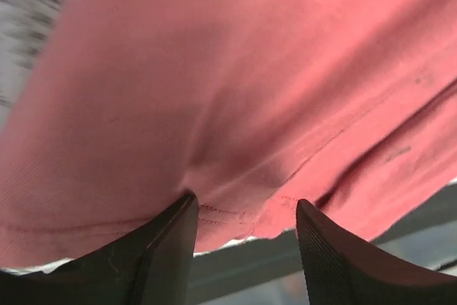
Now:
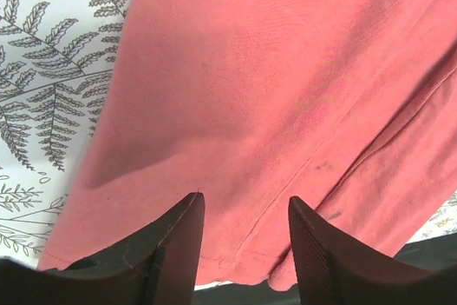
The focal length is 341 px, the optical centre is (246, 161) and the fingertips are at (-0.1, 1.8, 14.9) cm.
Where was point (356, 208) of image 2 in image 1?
[433, 142]
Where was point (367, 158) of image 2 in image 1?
out of view
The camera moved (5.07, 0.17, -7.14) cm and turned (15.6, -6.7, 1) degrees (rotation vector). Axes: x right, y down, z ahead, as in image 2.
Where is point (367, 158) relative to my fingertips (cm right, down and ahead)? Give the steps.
In image 1: out of view, so can't triangulate
Depth by eye ≈ 20.9 cm
Right of the camera = (x − centre x) × depth ÷ focal length = (367 − 246) × 20.9 ÷ 341 = 7.4 cm
Down from the camera = (y − centre y) × depth ÷ focal length = (158 − 161) × 20.9 ÷ 341 = -0.2 cm
From the fingertips = (right, down, depth) − fingertips = (7.4, -0.2, 20.9) − (-0.1, 1.8, 14.9) = (7.5, -2.0, 6.0) cm
Would closing now pinch that exact spot? no
